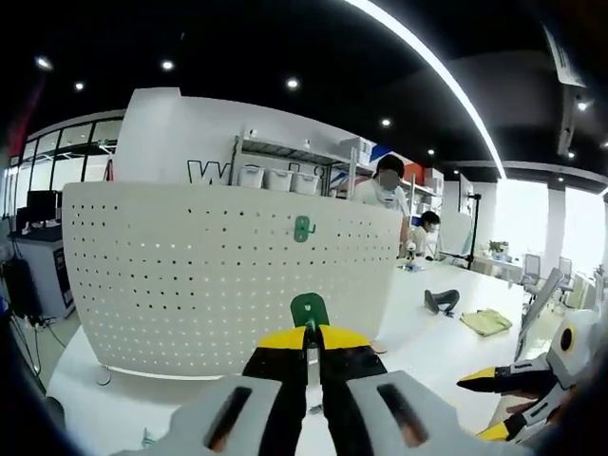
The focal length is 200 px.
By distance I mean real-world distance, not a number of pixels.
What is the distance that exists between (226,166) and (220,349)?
2.528 meters

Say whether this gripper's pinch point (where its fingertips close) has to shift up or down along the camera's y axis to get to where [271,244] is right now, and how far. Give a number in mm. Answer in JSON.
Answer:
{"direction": "up", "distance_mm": 32}

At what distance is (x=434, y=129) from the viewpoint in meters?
2.804

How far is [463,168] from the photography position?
3929 millimetres

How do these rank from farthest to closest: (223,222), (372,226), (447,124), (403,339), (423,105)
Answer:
(447,124)
(423,105)
(403,339)
(372,226)
(223,222)

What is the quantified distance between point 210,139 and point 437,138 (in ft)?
13.150

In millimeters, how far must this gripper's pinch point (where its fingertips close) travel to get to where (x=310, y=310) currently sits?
11

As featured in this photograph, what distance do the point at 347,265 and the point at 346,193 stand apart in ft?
9.038

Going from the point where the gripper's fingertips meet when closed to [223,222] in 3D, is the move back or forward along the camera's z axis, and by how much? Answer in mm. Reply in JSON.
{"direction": "forward", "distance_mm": 151}

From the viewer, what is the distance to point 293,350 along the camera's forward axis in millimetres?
81

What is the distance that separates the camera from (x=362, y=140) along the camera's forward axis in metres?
2.694

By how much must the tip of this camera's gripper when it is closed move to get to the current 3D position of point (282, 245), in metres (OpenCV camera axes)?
(-0.040, -0.030, 0.201)

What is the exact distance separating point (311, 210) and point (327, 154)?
2371mm

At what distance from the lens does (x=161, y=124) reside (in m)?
1.794

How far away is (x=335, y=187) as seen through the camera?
3180 mm

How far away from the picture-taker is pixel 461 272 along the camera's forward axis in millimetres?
1316

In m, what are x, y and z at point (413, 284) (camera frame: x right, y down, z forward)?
(0.606, 0.298, 1.019)

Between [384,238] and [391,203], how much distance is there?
125.2cm

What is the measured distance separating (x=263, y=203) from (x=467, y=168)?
578.7 cm

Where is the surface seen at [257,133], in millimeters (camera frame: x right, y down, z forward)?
(-709, -1388, 2507)

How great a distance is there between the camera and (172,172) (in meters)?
2.036

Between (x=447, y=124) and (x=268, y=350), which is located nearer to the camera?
(x=268, y=350)

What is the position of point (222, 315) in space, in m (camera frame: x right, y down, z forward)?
(-0.143, 0.139, 0.294)

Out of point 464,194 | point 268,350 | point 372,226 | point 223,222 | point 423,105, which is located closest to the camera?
point 268,350

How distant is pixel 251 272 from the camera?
30.7cm

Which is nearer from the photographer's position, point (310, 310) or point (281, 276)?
point (310, 310)

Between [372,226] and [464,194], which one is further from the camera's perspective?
[464,194]
